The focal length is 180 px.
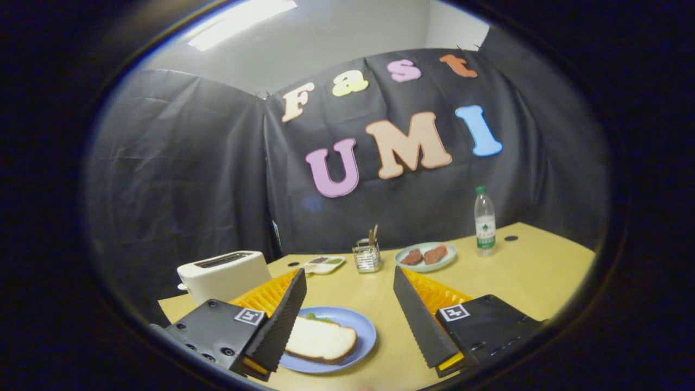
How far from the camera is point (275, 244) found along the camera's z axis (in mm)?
1013

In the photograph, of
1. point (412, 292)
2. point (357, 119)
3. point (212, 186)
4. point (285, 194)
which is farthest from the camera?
point (285, 194)

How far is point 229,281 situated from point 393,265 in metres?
0.49

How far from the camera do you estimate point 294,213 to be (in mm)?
1039

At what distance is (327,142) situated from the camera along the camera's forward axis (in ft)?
3.19

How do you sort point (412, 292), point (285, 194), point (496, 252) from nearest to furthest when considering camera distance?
point (412, 292) → point (496, 252) → point (285, 194)

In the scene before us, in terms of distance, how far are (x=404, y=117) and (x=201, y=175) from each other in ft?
3.62

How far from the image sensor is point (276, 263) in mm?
776

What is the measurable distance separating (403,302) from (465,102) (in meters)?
1.08

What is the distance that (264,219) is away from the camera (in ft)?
3.24

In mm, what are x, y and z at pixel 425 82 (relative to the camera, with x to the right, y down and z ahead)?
(432, -805, 745)

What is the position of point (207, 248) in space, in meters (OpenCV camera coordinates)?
(-0.683, 0.252, 0.607)

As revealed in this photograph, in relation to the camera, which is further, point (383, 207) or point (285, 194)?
point (285, 194)

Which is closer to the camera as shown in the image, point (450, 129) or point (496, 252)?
point (496, 252)

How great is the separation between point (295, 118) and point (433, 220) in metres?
1.11

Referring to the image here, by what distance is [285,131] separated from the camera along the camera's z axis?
1.07 meters

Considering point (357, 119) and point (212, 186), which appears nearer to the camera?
point (212, 186)

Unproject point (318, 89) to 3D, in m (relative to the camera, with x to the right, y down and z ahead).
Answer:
(-0.229, -0.891, 0.980)

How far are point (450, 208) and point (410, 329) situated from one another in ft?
2.24

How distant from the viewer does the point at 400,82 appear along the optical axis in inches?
31.42

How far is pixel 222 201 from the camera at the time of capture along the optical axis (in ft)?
2.44

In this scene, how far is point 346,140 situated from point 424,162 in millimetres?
433

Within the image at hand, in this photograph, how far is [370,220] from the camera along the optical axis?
2.958ft
